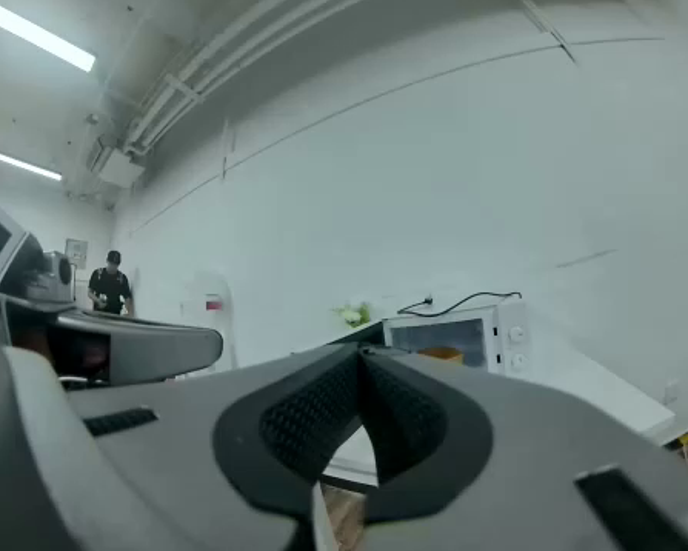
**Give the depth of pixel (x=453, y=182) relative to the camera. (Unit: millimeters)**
Around 943 mm.

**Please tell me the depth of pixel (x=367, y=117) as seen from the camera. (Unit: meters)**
Around 1.165 m.

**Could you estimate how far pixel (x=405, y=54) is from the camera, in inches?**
Around 41.0 in.

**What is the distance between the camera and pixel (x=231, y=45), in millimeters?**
Around 1196 mm.

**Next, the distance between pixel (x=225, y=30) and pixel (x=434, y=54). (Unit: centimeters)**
Around 152.0 cm.

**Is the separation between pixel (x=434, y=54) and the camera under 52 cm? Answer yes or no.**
No.

